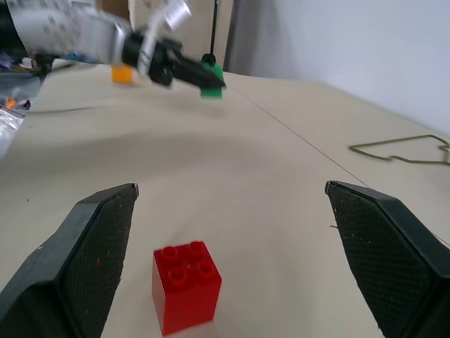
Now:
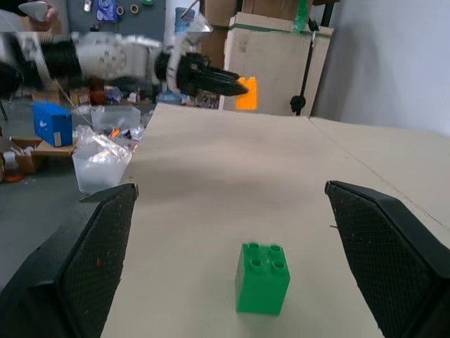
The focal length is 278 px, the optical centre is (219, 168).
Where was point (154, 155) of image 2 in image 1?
[56, 108]
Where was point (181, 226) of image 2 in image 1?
[91, 162]
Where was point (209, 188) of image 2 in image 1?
[118, 131]
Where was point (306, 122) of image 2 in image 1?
hidden
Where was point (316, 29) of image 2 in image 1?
out of view
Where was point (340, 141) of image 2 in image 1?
[242, 90]
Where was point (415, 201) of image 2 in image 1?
[296, 130]
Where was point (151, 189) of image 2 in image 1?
[57, 136]
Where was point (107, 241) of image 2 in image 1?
on the gripper
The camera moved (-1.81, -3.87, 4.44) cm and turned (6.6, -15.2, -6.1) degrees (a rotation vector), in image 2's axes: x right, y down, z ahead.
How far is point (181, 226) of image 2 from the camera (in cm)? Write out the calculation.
Same point in image 1: (91, 162)
Lens distortion: small
With the camera's turn undone = (91, 162) rotated by (-6.6, 15.2, 6.1) degrees = (172, 185)
Parallax in y = 185 − 226 = -41 px
Pixels from centre = 185 − 168 = 17 px
Depth = (focal length × move down − pixels from centre × move ahead) ÷ parallax = (278 × (-3.87) − 17 × 4.44) ÷ (-41) = (-1075.86 − 75.48) ÷ (-41) = -1151.34 ÷ (-41) = 28.1 cm
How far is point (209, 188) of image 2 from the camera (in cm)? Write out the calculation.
Same point in image 1: (118, 131)
Lens distortion: small
With the camera's turn undone = (118, 131) rotated by (-6.6, 15.2, 6.1) degrees = (199, 158)
Parallax in y = 158 − 188 = -30 px
Pixels from centre = 158 − 168 = -10 px
Depth = (focal length × move down − pixels from centre × move ahead) ÷ parallax = (278 × (-3.87) − (-10) × 4.44) ÷ (-30) = (-1075.86 − (-44.4)) ÷ (-30) = -1031.46 ÷ (-30) = 34.4 cm
